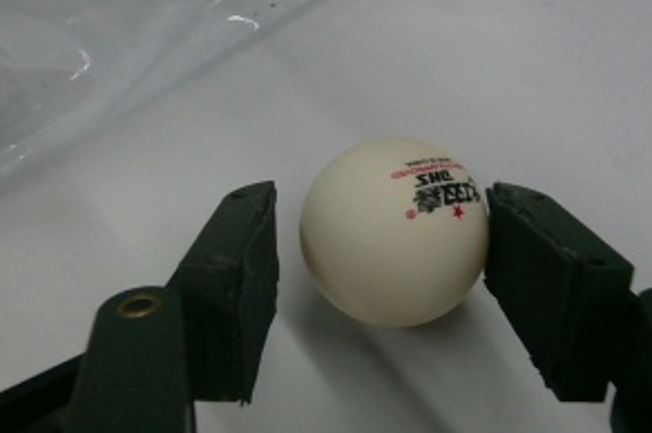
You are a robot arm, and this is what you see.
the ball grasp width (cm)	3.2
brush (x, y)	brush not visible
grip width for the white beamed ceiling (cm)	no white beamed ceiling in this image
